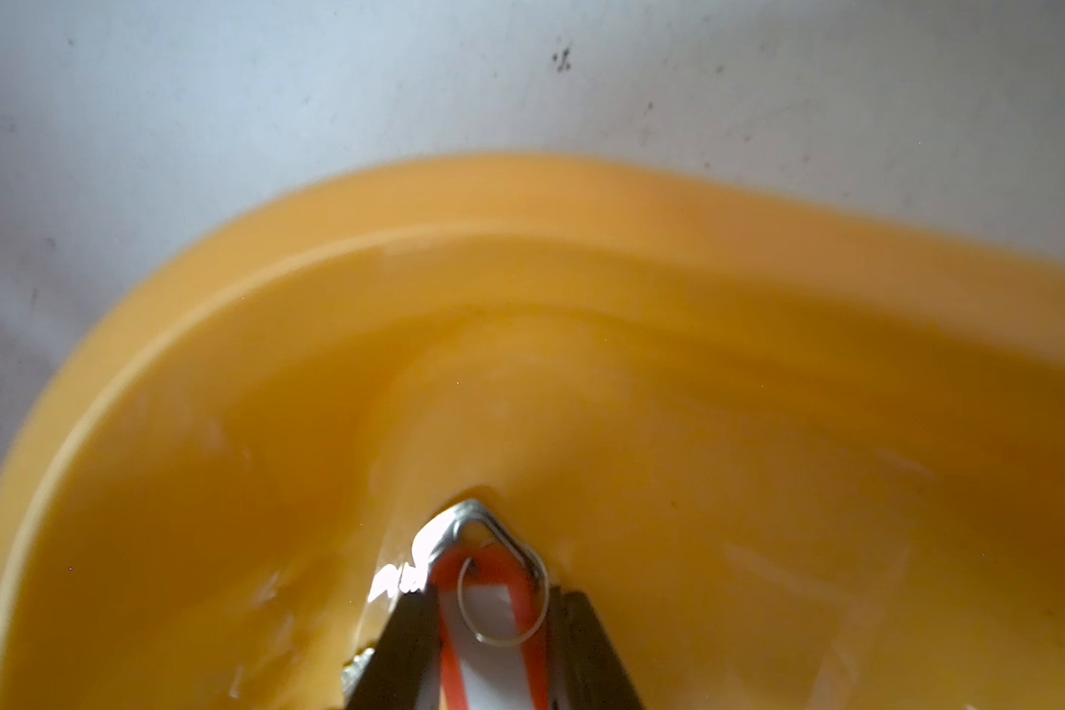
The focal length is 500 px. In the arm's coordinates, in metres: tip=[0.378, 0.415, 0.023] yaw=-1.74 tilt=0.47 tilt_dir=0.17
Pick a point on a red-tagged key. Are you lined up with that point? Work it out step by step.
Red-tagged key: pixel (494, 680)
Spot straight below the gripper: (506, 622)
Error right in the picture ~ -0.001 m
Error up in the picture ~ -0.006 m
Picture right, in the arm's axes = (cos(yaw), sin(yaw)) = (cos(-1.74), sin(-1.74)) = (-0.168, -0.986)
Picture up, in the arm's axes = (-sin(yaw), cos(yaw)) = (0.986, -0.168)
Move = error right * picture right + error up * picture up = -0.001 * (-0.168, -0.986) + (-0.006) * (0.986, -0.168) = (-0.006, 0.002) m
New position = tip + move = (0.378, 0.415) + (-0.006, 0.002) = (0.372, 0.417) m
Length of the move = sqrt((-0.006)**2 + 0.002**2) = 0.006 m
Lined up (within 0.02 m)? 0.006 < 0.02, so yes
